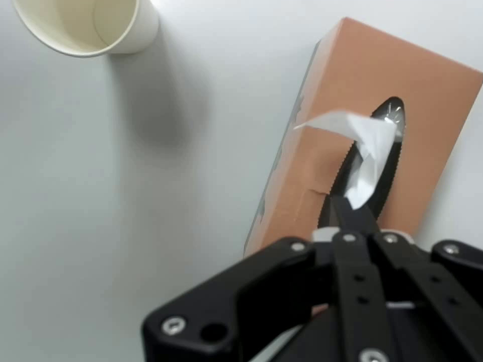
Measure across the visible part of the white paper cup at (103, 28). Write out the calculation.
Physical span ≈ 10.6 cm
Opposite edges: (28, 28), (157, 28)
Apparent span = 157 − 28 = 129 px
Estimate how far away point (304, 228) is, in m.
0.285
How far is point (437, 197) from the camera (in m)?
0.426
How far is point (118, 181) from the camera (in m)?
0.391
